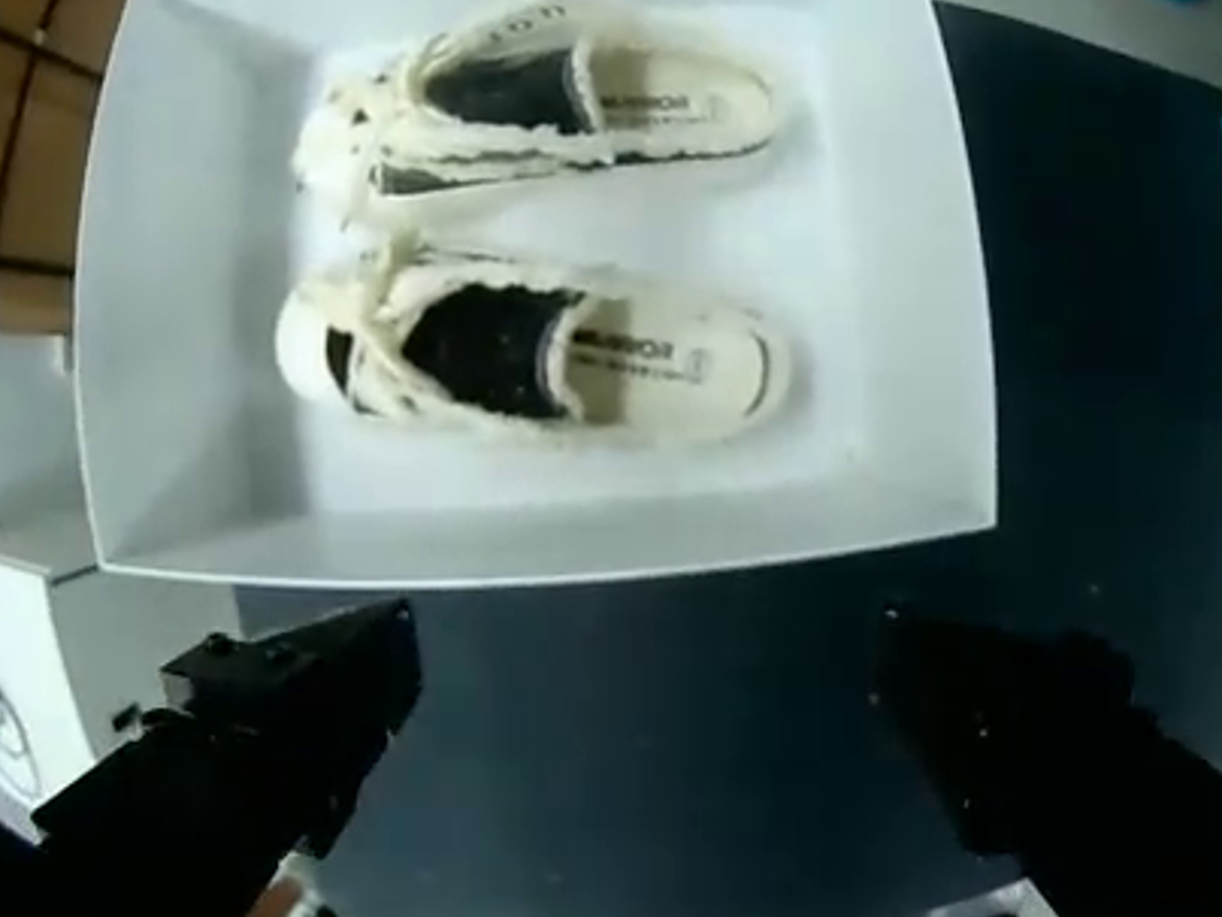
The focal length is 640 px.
Q: Does the shoe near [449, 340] span less than 0.037 m in width?
1. No 2. Yes
A: 1
Q: In terms of the image's left and right, which way does the shoe go to reach the insole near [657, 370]?
1. right 2. left
A: 1
Q: Which way across the photo must the white shoebox be dragged so that it reaches the insole? Pick right or left.
1. left 2. right
A: 1
